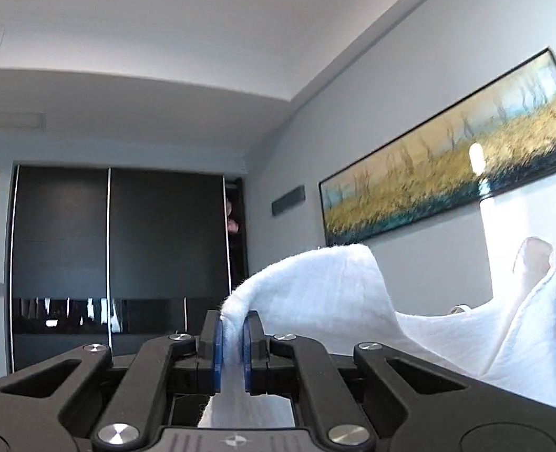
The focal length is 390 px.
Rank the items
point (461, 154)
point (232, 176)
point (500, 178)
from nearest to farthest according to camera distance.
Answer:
point (500, 178), point (461, 154), point (232, 176)

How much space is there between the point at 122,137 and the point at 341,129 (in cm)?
158.9

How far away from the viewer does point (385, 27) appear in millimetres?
1764

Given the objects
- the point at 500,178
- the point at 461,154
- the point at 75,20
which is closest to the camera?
the point at 500,178

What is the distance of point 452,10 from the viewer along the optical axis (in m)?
1.394

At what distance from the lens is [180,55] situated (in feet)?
6.967

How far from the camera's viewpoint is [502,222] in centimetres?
125.9

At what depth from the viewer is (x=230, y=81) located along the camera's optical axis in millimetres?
2259

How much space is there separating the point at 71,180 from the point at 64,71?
0.985 m

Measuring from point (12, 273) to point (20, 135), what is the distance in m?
1.001

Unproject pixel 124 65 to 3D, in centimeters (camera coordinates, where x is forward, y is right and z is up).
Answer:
(194.3, -83.8, 90.2)

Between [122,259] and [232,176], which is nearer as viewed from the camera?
[122,259]

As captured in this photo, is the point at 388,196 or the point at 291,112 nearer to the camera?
the point at 388,196

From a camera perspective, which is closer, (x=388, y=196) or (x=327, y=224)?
(x=388, y=196)

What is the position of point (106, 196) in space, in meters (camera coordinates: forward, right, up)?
(2.649, -1.233, 0.218)

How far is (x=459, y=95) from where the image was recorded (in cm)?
141.7

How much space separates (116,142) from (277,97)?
1253 mm

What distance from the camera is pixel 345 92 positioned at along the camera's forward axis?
2117 mm

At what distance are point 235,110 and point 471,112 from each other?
1588 mm

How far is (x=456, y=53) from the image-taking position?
1.406 m

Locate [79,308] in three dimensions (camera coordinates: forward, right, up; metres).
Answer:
(2.369, -1.332, -0.562)

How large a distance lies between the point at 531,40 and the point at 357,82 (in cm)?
105.7

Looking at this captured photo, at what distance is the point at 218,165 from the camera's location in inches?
121.89
